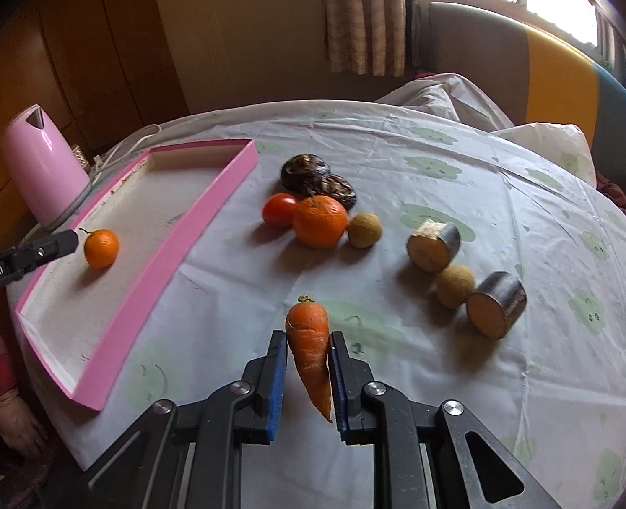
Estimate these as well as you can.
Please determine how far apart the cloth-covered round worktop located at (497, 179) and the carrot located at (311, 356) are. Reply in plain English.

The segment joining the cloth-covered round worktop located at (497, 179) and the carrot located at (311, 356) has a length of 28.9 centimeters.

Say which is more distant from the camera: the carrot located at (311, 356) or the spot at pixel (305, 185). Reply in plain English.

Of the carrot located at (311, 356) and the spot at pixel (305, 185), the one with the larger depth is the spot at pixel (305, 185).

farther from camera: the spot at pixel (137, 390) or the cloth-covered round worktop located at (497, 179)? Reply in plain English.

In this photo, of the spot at pixel (137, 390) and the cloth-covered round worktop located at (497, 179), the more distant one is the cloth-covered round worktop located at (497, 179).

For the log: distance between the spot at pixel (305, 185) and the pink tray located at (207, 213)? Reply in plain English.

A straight line from the spot at pixel (305, 185) to the pink tray located at (207, 213) would be 8.9 centimeters long.

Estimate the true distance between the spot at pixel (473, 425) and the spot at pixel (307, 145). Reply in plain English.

The distance separating the spot at pixel (473, 425) and the spot at pixel (307, 145) is roughly 31.7 centimeters.

